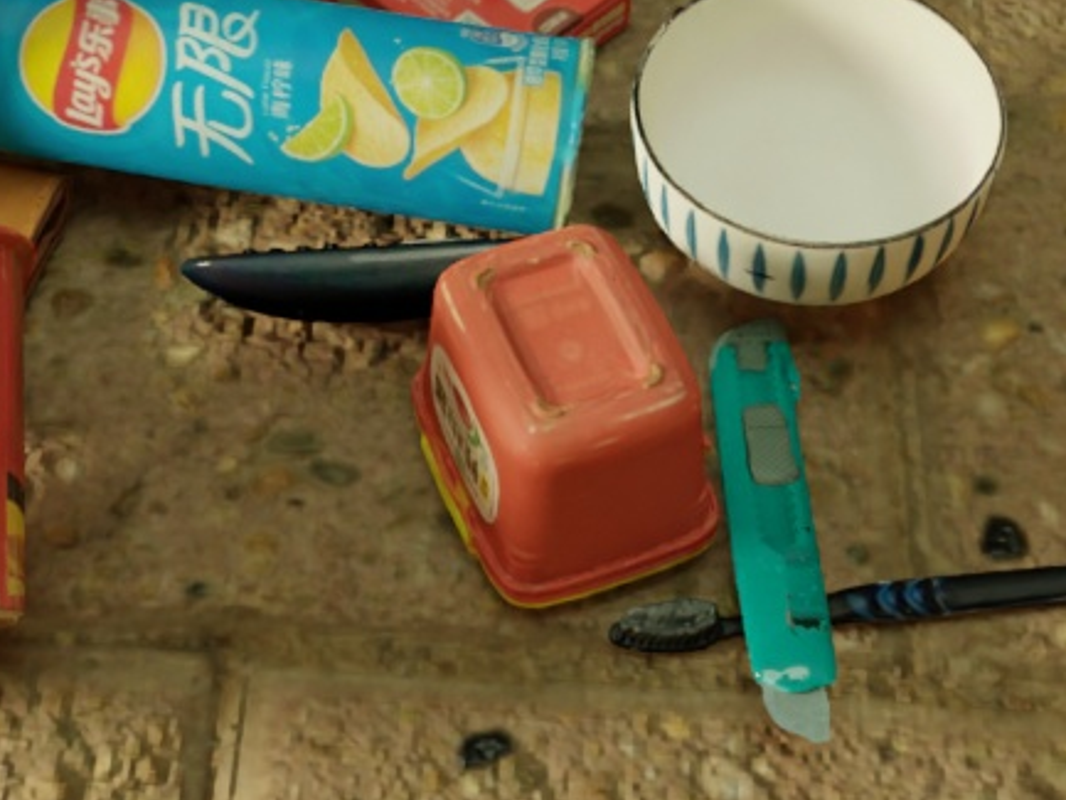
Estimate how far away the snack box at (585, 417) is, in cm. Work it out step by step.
Opposite edges: (504, 242), (617, 585)
Actual size ≈ 10.8 cm
Size in the image = √((617 − 504)² + (585 − 242)²) = 361 px
Focal length ≈ 2260 px
Distance = focal length × actual size / size in the image = 2260 × 10.8 / 361 = 67.6 cm
